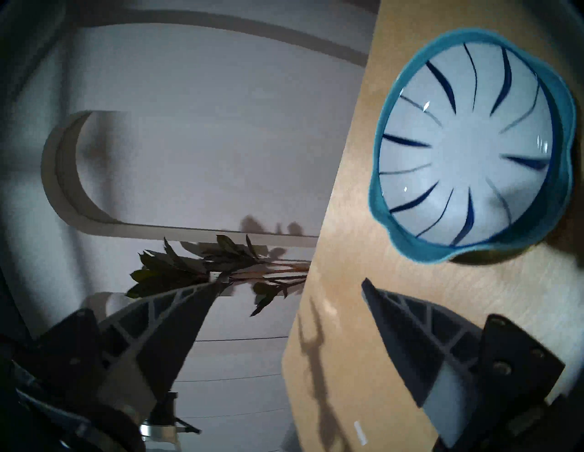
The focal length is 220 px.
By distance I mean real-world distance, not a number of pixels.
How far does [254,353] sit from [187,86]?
237.7 centimetres

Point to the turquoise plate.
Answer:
(562,132)

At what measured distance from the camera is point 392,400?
0.904ft

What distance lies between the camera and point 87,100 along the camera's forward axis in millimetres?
985

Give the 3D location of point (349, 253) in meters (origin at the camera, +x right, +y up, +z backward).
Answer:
(0.114, -0.052, -0.416)

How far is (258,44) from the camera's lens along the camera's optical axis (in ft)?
3.581

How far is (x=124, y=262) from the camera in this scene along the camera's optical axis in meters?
1.450

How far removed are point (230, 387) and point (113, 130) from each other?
2.543 metres

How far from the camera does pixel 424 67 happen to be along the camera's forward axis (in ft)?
0.695

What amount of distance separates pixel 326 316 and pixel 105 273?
1725mm

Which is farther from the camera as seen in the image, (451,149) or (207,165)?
(207,165)

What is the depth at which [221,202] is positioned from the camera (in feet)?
5.395

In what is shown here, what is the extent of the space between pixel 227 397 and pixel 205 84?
268.0cm

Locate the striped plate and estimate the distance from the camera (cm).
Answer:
(464, 147), 20.7 cm

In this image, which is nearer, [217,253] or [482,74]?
[482,74]

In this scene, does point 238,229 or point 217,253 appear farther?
point 238,229

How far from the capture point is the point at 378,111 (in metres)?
0.352

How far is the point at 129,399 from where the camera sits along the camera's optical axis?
5.6cm

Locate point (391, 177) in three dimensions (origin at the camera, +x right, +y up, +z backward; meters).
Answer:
(0.131, 0.063, -0.275)
